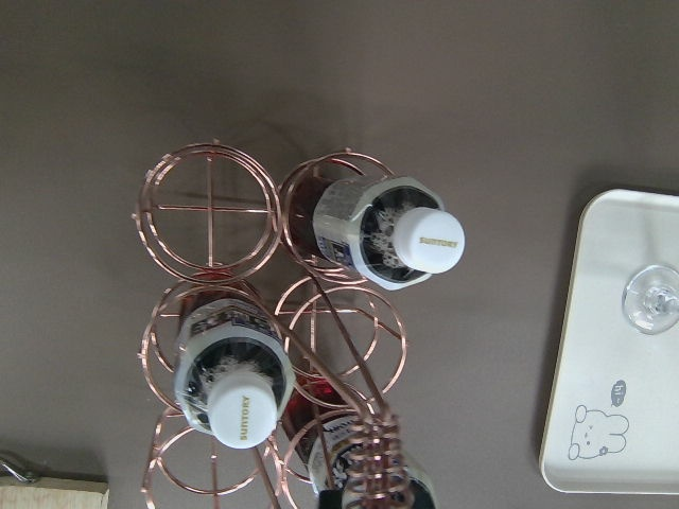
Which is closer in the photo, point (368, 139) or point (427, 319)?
point (368, 139)

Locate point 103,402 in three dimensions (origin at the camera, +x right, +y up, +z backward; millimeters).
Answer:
(-211, -129, -439)

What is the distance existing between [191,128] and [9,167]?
0.151m

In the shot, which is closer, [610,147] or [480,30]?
[480,30]

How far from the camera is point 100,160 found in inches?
16.21

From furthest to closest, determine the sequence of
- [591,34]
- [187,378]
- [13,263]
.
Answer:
[591,34] → [13,263] → [187,378]

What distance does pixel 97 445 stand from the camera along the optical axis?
1.455 ft

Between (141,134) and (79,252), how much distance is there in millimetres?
114

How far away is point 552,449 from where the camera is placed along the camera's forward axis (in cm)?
50.5

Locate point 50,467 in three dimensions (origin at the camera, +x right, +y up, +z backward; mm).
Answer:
(-260, -188, -440)

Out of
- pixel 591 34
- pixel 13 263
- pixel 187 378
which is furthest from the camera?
pixel 591 34

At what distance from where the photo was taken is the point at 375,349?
0.467 metres

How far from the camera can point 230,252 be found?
0.436 meters

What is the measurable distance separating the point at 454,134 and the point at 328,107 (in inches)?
4.61

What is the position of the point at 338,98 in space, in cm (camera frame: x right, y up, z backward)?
(-0.1, 13.9, -43.0)

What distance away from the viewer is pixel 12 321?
0.420 m

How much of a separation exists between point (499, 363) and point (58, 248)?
0.415 metres

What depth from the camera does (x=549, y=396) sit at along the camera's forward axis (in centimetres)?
49.7

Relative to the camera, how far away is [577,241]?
47.2 centimetres

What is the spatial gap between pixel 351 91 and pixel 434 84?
0.075 metres

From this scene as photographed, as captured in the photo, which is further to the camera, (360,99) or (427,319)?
(427,319)

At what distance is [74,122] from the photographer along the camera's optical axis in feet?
1.329

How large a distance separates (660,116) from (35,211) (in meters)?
0.573
